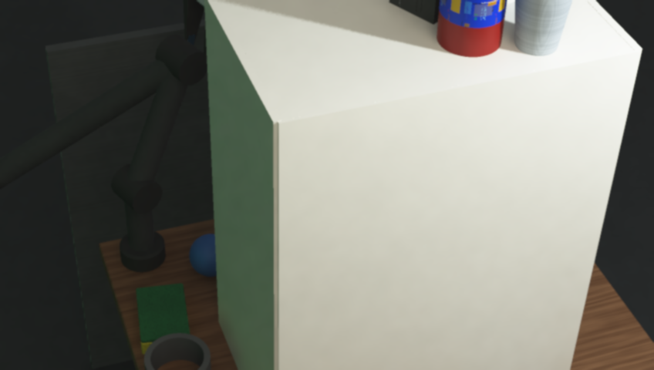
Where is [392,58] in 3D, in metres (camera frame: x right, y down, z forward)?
(0.074, -0.145, 1.434)

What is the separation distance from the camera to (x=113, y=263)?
199.4 centimetres

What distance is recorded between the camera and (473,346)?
170.0 cm

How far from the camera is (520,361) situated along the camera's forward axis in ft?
5.772

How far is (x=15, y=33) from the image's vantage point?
3604 mm

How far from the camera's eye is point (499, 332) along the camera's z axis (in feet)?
5.581

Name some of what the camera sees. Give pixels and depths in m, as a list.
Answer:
- ball [203,255]: 1.933 m

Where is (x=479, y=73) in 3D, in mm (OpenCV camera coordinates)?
(172, -126, 1415)

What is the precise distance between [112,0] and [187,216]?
1470 mm

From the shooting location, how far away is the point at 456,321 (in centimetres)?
165.4

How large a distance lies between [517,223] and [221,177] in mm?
391

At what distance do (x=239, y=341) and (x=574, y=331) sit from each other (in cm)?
47.2

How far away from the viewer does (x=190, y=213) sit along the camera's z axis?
2.466m

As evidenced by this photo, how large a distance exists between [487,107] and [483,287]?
299 mm

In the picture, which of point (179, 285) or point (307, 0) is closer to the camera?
point (307, 0)

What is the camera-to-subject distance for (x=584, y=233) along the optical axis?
64.26 inches

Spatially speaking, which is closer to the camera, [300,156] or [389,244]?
[300,156]

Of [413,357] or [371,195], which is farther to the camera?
[413,357]
